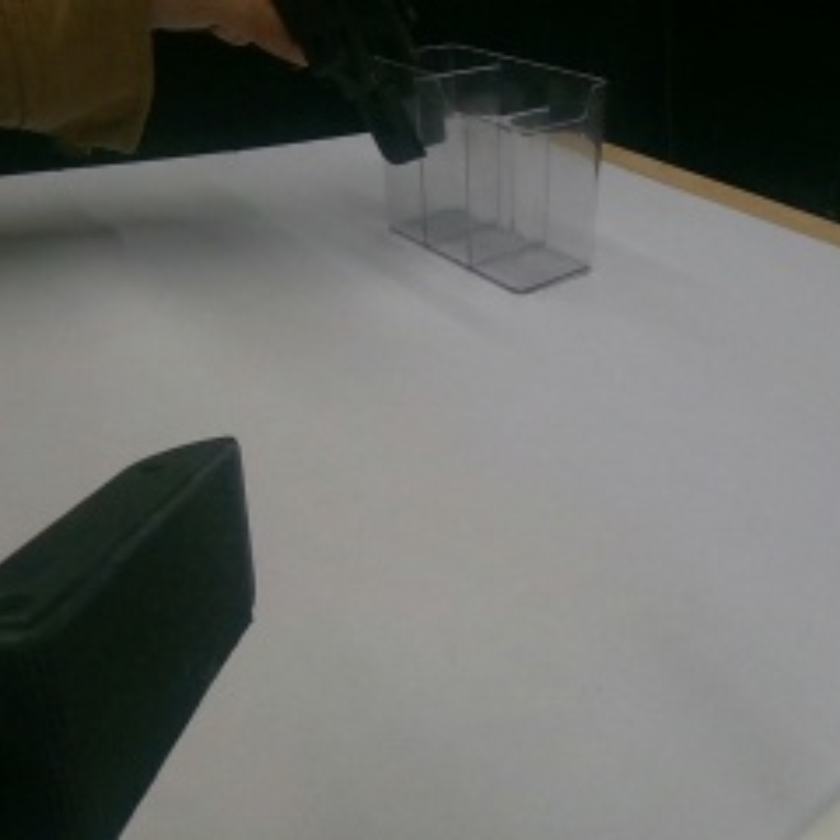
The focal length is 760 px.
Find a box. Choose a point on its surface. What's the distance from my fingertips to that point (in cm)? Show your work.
Where the fingertips would meet: pixel (566, 464), depth ≈ 11.2 cm
Box: pixel (495, 201), depth ≈ 39.1 cm
Ahead = object depth - fingertip depth = 39.1 - 11.2 = 27.9 cm
Right of the fingertips ≈ -1.5 cm
Down from the fingertips ≈ -11.9 cm
Total distance = √(ahead² + right² + down²) = √(27.9² + (-1.5)² + (-11.9)²) = 30.4 cm
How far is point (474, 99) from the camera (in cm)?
39.6
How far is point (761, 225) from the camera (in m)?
0.514
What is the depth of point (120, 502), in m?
0.071
